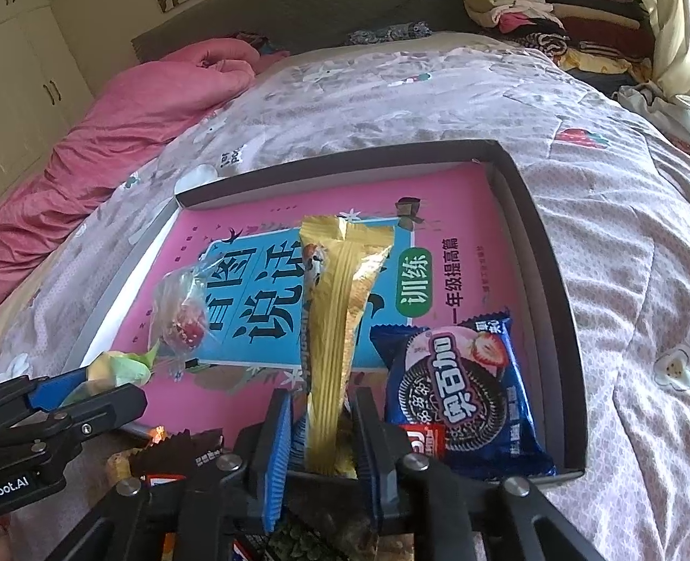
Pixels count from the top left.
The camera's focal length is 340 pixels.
Next: the point at (506, 361) or the point at (445, 324), which is closer to the camera?
Should be the point at (506, 361).

The point at (265, 335): less than 2.9 in from camera? (yes/no)
No.

how much further back is the point at (197, 88) compared to the point at (211, 506)
Close to 24.0 in.

depth from camera for the point at (361, 368)
Maybe 6.1 in.

What distance separates the point at (197, 88) from the point at (445, 324)?
Best guess: 32.3 in.

How much distance lies between the point at (611, 284) and the point at (506, 361), point to point?
My estimate is 4.5 in.

How far does the camera sit from the point at (611, 284)?
Close to 6.0 in.

